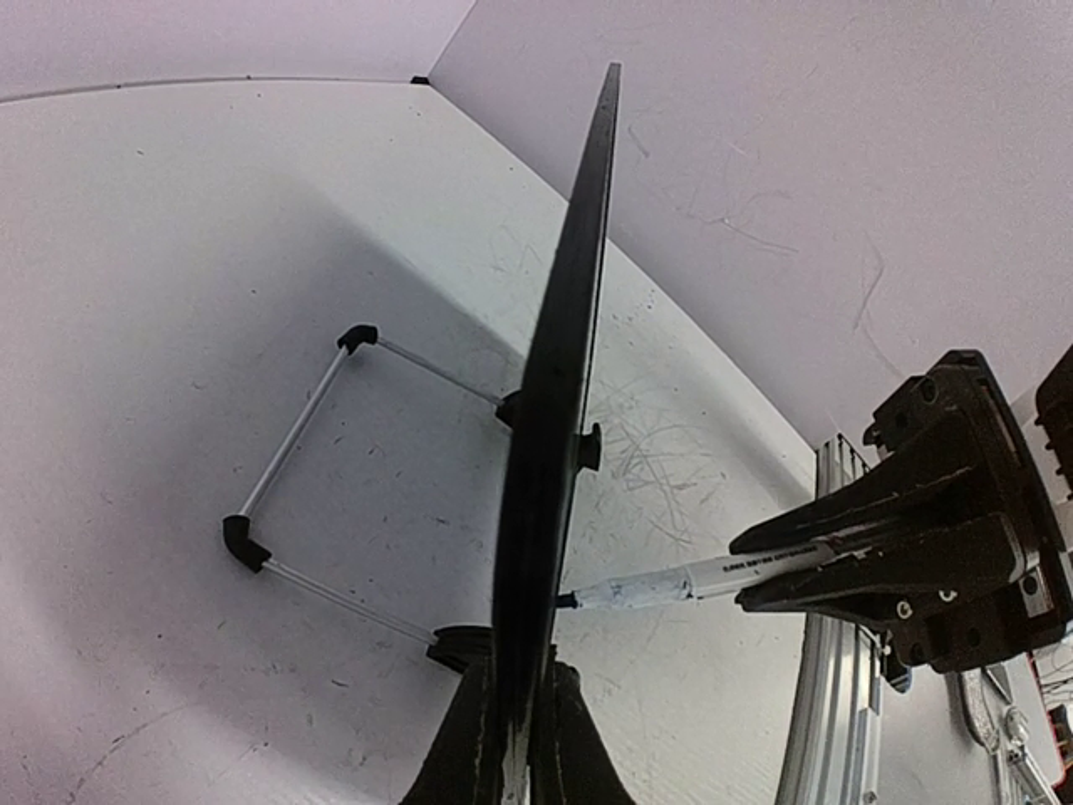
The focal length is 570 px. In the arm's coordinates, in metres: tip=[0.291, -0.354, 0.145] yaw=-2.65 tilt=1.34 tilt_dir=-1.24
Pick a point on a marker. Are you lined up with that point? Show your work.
Marker: pixel (725, 574)
Spot straight below the gripper: (315, 770)
Gap right in the image ≈ 0.058 m
Gap up in the image ≈ 0.036 m
Image right, in the arm's axes = (cos(yaw), sin(yaw)) = (cos(-2.65), sin(-2.65)) = (-0.882, -0.472)
Image up, in the arm's axes = (-sin(yaw), cos(yaw)) = (0.472, -0.882)
Move = gap right × image right + gap up × image up = 0.058 × (-0.882, -0.472) + 0.036 × (0.472, -0.882) = (-0.034, -0.059) m
New position = tip + move = (0.291, -0.354) + (-0.034, -0.059) = (0.257, -0.413) m
Distance to move = √((-0.034)² + (-0.059)²) = 0.068 m
Lined up (within 0.02 m)? 0.068 ≥ 0.02, so no
